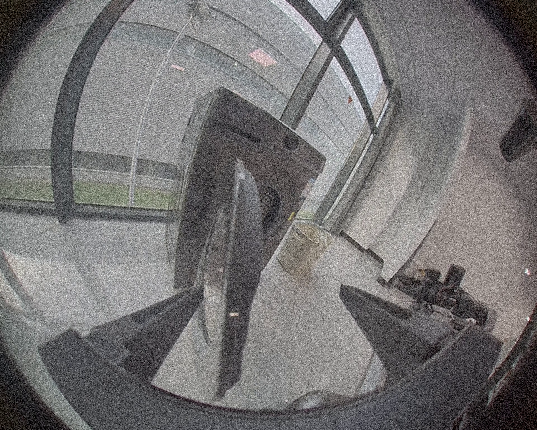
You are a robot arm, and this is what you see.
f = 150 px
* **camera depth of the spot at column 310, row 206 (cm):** 214
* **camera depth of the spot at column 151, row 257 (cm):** 66
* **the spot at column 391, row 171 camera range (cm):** 194
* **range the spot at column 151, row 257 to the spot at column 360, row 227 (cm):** 289
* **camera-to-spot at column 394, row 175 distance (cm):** 190
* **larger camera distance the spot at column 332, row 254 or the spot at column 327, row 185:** spot at column 327, row 185
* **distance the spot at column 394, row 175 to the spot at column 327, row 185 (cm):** 126
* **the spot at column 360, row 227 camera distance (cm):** 236
